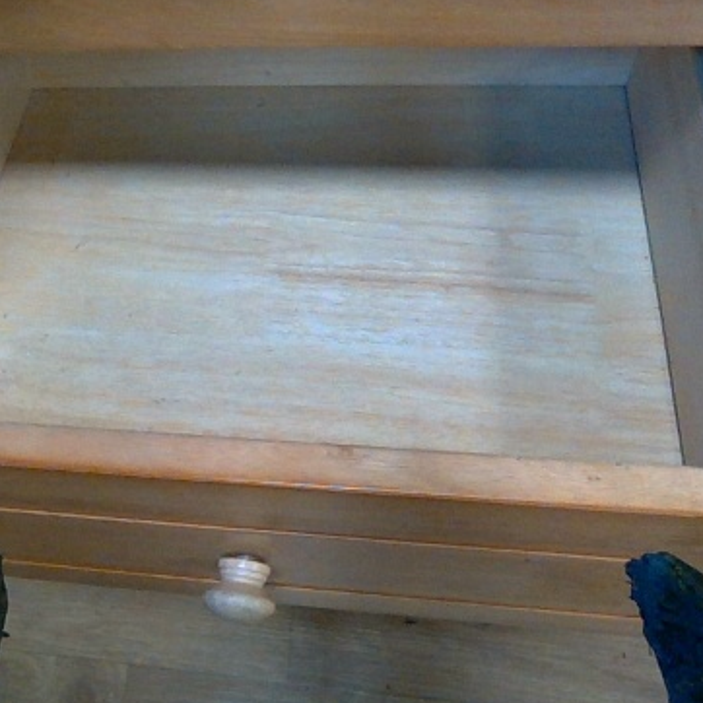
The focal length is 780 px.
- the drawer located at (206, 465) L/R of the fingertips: left
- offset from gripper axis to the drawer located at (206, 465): 1.9 centimeters left, 5.2 centimeters down
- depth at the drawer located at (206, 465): 21.1 centimeters
